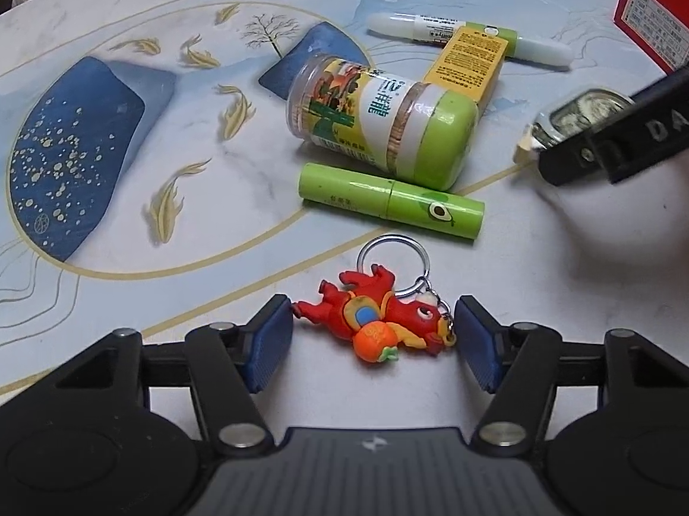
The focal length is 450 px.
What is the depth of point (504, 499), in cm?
4.6
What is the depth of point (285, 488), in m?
0.05
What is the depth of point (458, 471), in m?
0.05
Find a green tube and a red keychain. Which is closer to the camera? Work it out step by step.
Green tube: at (382, 197), depth: about 18.8 cm
Red keychain: at (369, 315), depth: about 15.5 cm
Compare the depths: 15.5 < 18.8
Closer: red keychain
